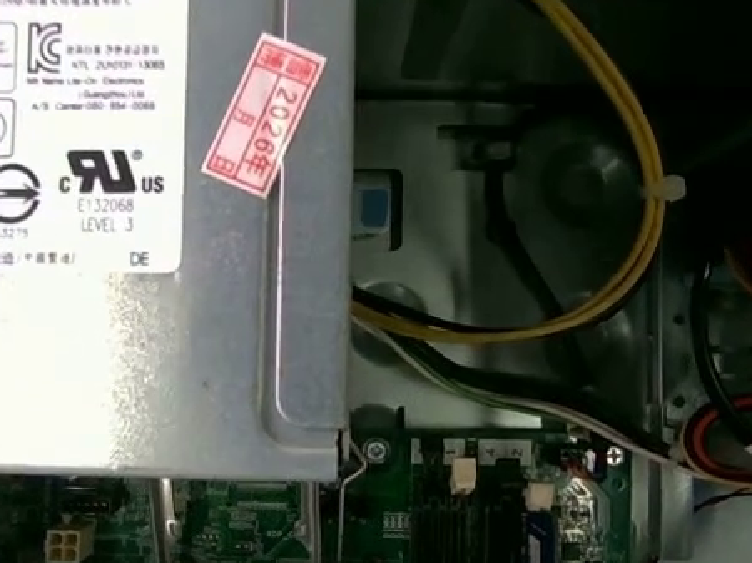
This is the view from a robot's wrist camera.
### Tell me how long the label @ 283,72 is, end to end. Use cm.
1.5cm

